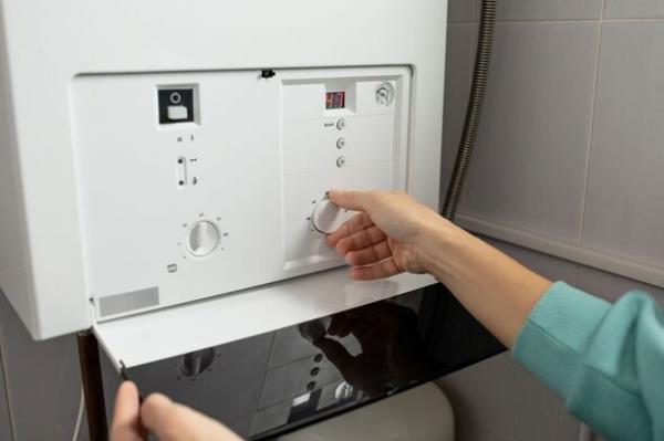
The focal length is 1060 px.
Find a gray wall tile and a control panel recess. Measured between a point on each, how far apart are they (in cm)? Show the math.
Gray wall tile: pixel (536, 130), depth ≈ 140.8 cm
Control panel recess: pixel (229, 174), depth ≈ 114.5 cm
Offset across the image ≈ 38.9 cm
Depth offset = 140.8 - 114.5 = 26.3 cm
Total distance = √(offset across the image² + depth offset²) = √(38.9² + 26.3²) = 47.0 cm
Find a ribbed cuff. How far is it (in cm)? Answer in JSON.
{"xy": [559, 335], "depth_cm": 102.2}
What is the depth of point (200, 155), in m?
1.119
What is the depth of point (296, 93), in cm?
117.9
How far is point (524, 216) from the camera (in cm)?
145.0
